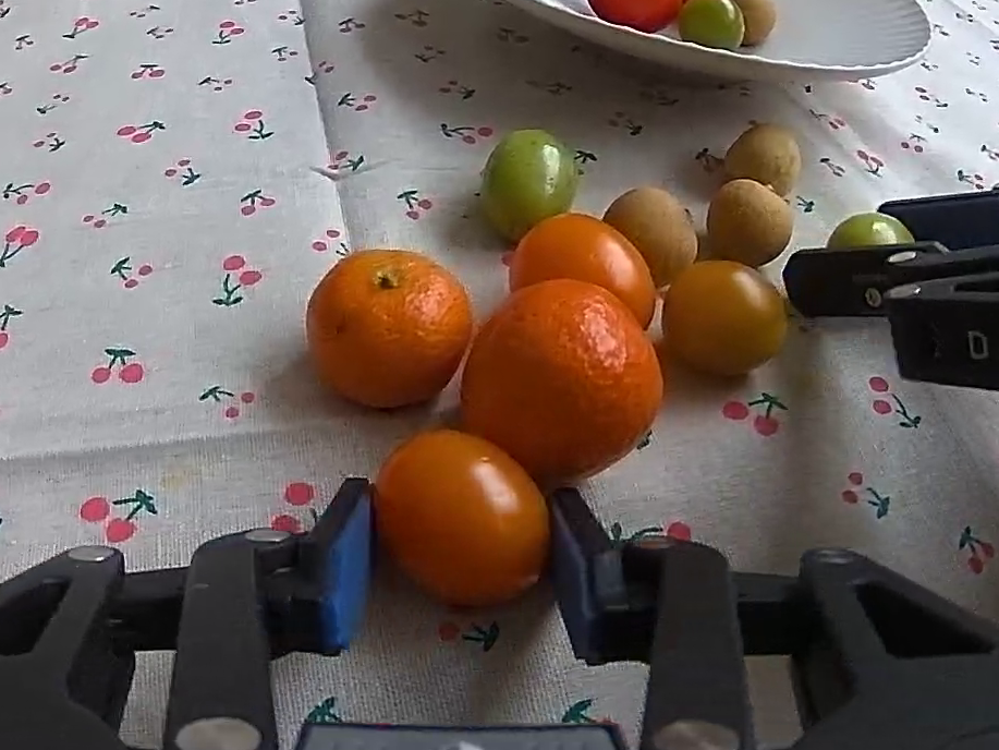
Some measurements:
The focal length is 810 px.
Operator: The small tan fruit at column 747, row 214 to the orange tomato at column 463, row 518, how far in mm? Return JSON.
Robot: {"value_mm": 129}
Operator: Hey, how wide's the orange tomato at column 463, row 518 in mm? Return JSON.
Robot: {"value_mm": 35}
Operator: From the camera, how far is the orange tomato at column 463, row 518 in mm? Return JSON.
Robot: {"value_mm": 140}
